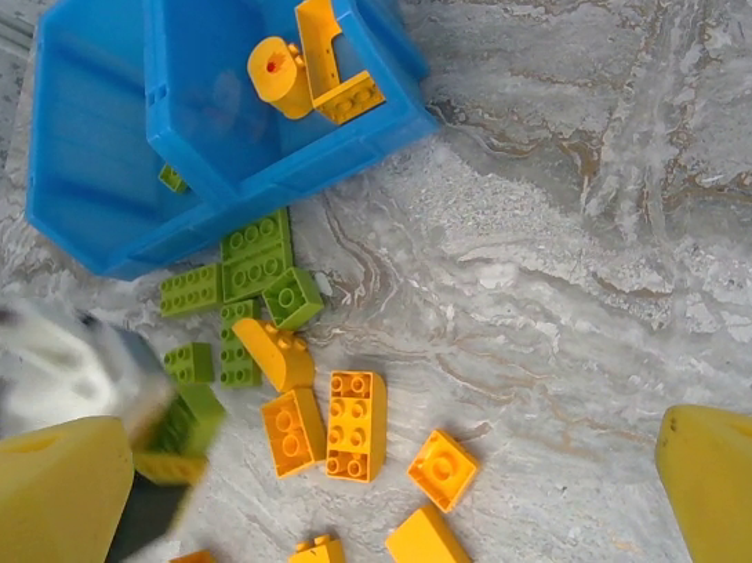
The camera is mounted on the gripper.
**Question:** A scan reads the image's pixels row by row starting from the top. Which does it reach first, the lime green brick near [188, 431] or the small green lego near [293, 297]?
**Answer:** The small green lego

**Question:** Which side, left or right, should the arm veer to avoid clipping the lime green brick near [188, 431]?
**Answer:** Right

**Question:** If the photo is revealed on screen with a downward wipe, which of the small green lego near [293, 297] or the lime green brick near [188, 431] shows up first?
**Answer:** The small green lego

**Question:** Sweeping your eyes across from the right edge, would the lime green brick near [188, 431] be seen after or before the midpoint?
**Answer:** After

